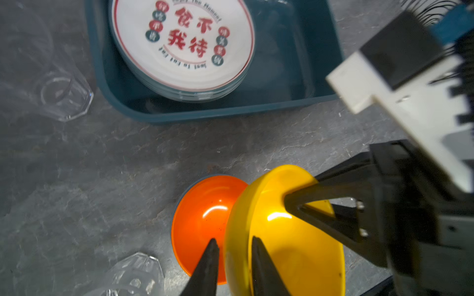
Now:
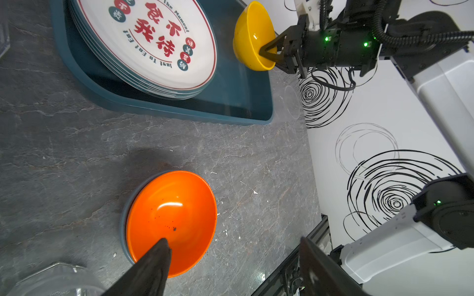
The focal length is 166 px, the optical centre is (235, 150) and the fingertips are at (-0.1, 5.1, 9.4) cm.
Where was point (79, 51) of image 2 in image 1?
[129, 81]
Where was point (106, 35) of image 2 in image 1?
[144, 60]
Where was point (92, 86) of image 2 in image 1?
[133, 114]
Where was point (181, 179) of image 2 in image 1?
[224, 183]
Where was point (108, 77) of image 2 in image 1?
[153, 96]
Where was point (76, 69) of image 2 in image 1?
[118, 105]
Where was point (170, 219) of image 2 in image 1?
[222, 222]
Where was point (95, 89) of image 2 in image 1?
[136, 116]
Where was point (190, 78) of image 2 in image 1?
[227, 70]
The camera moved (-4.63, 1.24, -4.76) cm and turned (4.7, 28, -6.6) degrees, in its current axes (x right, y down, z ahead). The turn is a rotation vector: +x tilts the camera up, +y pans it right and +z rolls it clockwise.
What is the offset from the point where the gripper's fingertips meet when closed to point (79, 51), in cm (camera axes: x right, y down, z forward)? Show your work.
In image 1: (129, 81)
Lens distortion: small
With the camera's turn undone = (129, 81) rotated by (-4.7, -28, 6.6) degrees = (-28, 33)
Shift in x = -28 - 79 = -107 px
Pixels from centre = -28 - 235 = -263 px
Depth = (focal length × move right - pixels from centre × move ahead) / shift = (166 × (-4.63) - (-263) × (-4.76)) / (-107) = (-768.58 - 1251.88) / (-107) = -2020.46 / (-107) = 18.9 cm
Right of the camera ≈ -17.8 cm
Down from the camera ≈ -10.6 cm
From the fingertips = (right, down, depth) - fingertips = (-17.8, -10.6, 18.9) - (-0.1, 5.1, 9.4) = (-17.7, -15.7, 9.5) cm
Between the fingers? no
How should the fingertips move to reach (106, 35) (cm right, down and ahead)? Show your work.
In image 1: (144, 60)
Lens distortion: small
With the camera's turn undone = (144, 60) rotated by (-4.7, -28, 6.6) degrees = (15, 15)
Shift in x = 15 - 106 = -91 px
Pixels from centre = 15 - 235 = -220 px
Depth = (focal length × move right - pixels from centre × move ahead) / shift = (166 × (-4.63) - (-220) × (-4.76)) / (-91) = (-768.58 - 1047.2) / (-91) = -1815.78 / (-91) = 20.0 cm
Right of the camera ≈ -15.6 cm
Down from the camera ≈ -13.1 cm
From the fingertips = (right, down, depth) - fingertips = (-15.6, -13.1, 20.0) - (-0.1, 5.1, 9.4) = (-15.5, -18.2, 10.6) cm
Between the fingers? no
